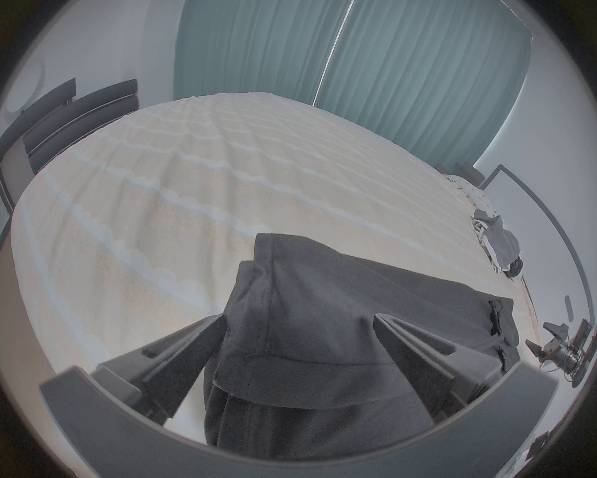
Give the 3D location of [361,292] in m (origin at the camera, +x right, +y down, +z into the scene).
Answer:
(0.054, 0.045, 0.125)

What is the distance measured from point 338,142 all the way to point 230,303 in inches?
19.18

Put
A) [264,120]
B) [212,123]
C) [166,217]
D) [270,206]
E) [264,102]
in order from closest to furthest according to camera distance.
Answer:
[166,217]
[270,206]
[212,123]
[264,120]
[264,102]

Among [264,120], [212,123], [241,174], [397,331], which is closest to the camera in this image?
[397,331]

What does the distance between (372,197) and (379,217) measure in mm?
51

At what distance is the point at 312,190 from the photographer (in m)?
0.218

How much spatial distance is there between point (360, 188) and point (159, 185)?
0.296m

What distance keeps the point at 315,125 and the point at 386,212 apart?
44.1cm

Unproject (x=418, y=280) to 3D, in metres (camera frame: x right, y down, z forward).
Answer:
(0.144, 0.049, 0.161)

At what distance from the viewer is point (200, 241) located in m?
0.128

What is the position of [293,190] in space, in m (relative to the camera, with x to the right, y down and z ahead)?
(-0.005, -0.063, 0.205)

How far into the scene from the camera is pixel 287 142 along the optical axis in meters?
0.306

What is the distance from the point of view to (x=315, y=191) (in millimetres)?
219

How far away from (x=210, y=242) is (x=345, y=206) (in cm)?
17.4

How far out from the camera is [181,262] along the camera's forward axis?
0.365ft

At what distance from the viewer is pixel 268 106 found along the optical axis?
54.6 centimetres

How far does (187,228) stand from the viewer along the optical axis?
0.428 feet

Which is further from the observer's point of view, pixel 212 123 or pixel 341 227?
pixel 212 123

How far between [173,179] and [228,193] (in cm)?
7.4

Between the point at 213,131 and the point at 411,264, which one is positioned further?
the point at 213,131

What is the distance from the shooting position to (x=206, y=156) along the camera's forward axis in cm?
20.1

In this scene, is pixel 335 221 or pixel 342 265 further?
pixel 335 221

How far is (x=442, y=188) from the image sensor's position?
60.1cm
